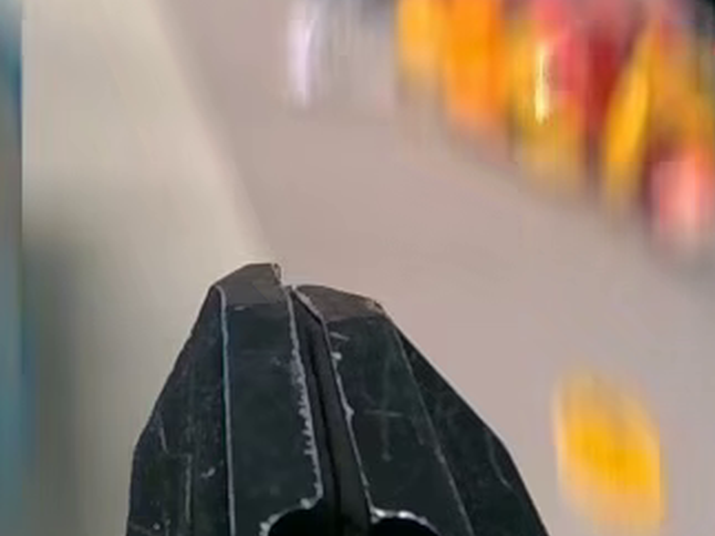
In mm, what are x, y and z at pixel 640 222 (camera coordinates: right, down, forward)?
(128, -21, 426)

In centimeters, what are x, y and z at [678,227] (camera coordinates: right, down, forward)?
(14.8, -1.9, 43.7)

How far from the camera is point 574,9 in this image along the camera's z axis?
404 mm

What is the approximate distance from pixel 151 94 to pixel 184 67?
0.03m

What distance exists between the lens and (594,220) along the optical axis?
0.41 meters

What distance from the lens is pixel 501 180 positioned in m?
0.40

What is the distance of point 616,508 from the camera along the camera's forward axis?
325 millimetres

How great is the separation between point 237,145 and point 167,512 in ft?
0.92

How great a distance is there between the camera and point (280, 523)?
6.2 cm

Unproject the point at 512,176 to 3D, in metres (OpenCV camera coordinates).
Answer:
(0.067, -0.041, 0.406)

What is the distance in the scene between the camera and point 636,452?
345mm

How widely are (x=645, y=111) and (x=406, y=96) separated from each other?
0.348ft

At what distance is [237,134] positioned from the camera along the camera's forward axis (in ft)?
1.11

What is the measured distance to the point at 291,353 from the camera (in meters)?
0.07

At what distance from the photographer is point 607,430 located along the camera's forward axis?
344 millimetres
